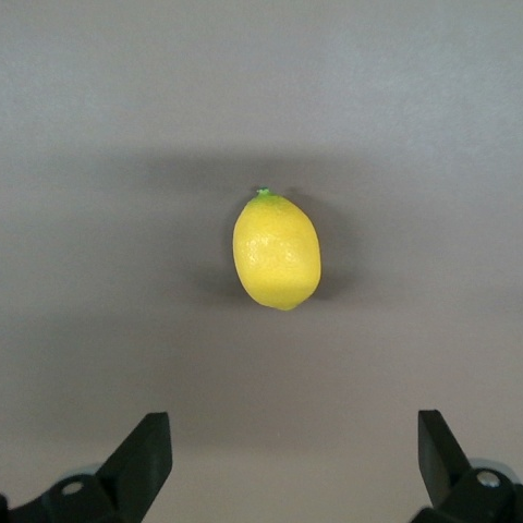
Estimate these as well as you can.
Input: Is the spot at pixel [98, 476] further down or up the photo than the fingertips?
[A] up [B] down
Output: B
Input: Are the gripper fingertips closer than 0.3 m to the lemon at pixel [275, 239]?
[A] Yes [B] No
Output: A
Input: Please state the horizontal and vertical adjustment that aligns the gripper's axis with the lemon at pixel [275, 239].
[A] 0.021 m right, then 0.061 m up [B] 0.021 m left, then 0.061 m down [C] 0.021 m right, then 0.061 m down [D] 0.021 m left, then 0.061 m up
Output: D
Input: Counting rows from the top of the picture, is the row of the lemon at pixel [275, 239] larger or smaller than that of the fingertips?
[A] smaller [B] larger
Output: A
